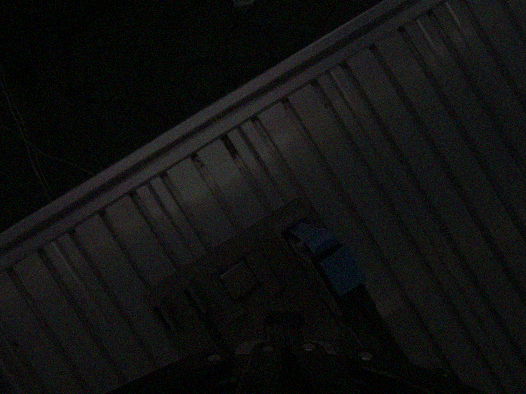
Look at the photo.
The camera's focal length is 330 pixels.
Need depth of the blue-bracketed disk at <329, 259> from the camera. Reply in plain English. 0.208 m or so.
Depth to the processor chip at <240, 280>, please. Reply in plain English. 0.349 m or so.
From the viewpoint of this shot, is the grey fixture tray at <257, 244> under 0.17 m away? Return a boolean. False
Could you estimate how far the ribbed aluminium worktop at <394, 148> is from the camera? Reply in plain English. 0.376 m or so.
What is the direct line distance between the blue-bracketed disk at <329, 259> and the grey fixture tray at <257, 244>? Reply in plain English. About 0.157 m.
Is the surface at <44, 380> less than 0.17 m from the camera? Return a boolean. False
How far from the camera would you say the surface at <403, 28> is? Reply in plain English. It's 0.373 m away.
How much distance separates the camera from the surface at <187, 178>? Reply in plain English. The surface at <187, 178> sits about 0.365 m away.
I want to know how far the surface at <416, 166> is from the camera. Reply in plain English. That's 0.374 m.
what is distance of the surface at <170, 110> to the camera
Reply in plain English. The depth is 1.190 m.
